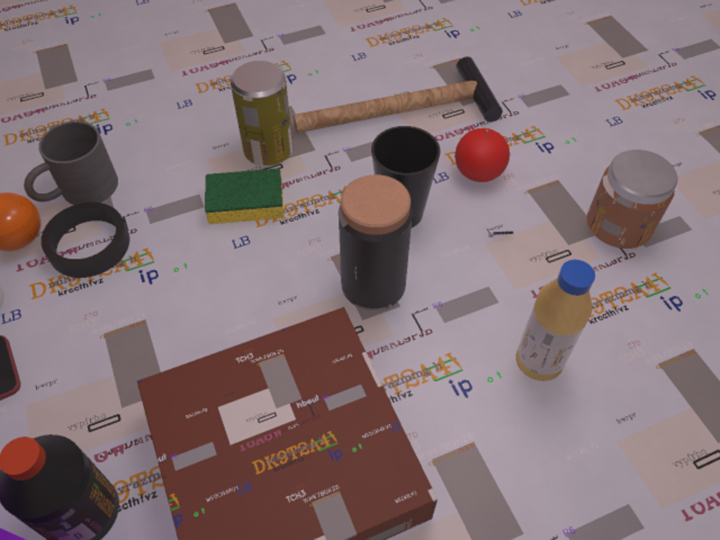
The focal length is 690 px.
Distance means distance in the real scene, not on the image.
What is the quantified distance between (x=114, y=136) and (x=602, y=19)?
75.7 cm

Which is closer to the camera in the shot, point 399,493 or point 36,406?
point 399,493

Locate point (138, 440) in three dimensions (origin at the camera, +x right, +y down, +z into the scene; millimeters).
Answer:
(-219, 169, 683)

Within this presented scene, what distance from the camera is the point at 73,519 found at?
1.875 ft

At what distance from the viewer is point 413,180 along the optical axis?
753mm

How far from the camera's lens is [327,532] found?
1.883 feet

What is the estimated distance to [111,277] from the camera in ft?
2.618

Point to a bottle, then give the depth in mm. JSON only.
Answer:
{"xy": [55, 488], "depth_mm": 543}

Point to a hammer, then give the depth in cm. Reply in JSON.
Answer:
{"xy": [410, 101], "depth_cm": 94.0}

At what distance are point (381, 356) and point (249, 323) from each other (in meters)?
0.151

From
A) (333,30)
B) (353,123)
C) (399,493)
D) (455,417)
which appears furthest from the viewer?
(333,30)

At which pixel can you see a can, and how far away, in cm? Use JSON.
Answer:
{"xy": [262, 113], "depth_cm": 82.2}

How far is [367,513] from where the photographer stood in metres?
0.583

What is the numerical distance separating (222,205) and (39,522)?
401 millimetres

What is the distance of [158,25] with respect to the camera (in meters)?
1.077

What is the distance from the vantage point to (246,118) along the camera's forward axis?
83.3cm

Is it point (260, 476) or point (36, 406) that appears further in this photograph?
point (36, 406)

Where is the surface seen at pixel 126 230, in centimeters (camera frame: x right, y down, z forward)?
(-27.8, -4.8, 82.1)

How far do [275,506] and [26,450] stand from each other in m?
0.202

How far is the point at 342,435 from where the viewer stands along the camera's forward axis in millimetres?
623
